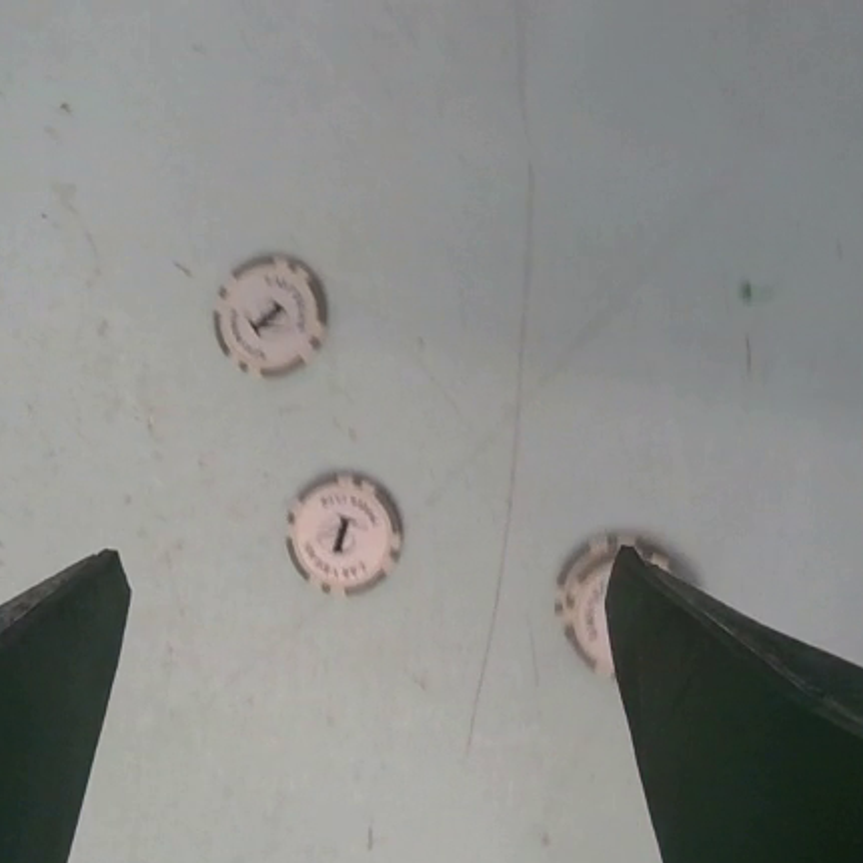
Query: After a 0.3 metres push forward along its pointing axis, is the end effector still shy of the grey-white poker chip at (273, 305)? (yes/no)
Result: no
